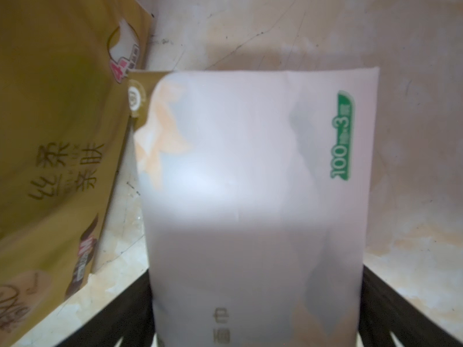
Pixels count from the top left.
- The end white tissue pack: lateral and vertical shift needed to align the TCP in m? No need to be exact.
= left 0.00, up 0.07
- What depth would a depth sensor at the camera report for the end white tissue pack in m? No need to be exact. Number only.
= 0.06
